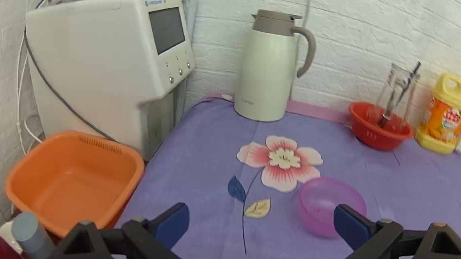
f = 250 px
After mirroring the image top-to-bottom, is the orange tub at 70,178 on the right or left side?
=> Left.
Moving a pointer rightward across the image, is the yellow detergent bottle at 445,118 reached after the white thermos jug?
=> Yes.
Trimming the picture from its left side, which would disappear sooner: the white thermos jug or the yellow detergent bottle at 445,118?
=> The white thermos jug.
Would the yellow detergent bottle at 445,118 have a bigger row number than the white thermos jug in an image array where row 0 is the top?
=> Yes.
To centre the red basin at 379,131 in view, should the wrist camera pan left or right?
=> Right.
